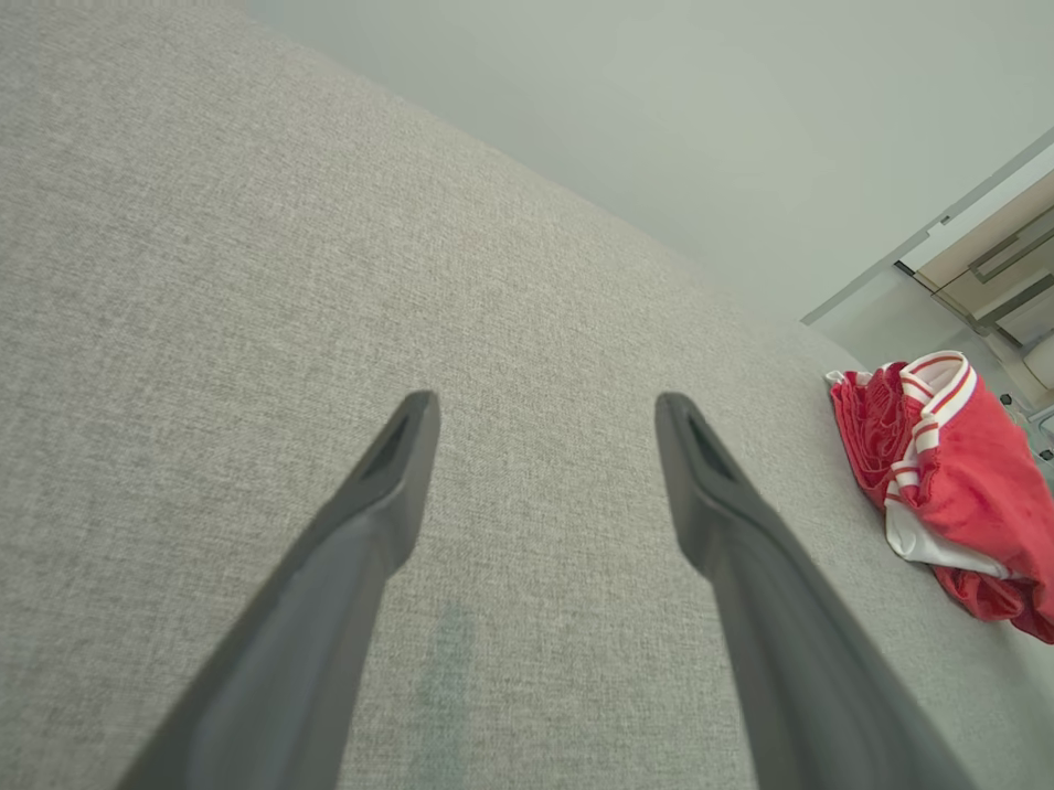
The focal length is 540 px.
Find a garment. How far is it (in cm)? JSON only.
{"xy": [971, 498], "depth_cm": 31.6}
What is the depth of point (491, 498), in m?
0.180
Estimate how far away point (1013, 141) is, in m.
0.631
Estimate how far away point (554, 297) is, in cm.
26.7
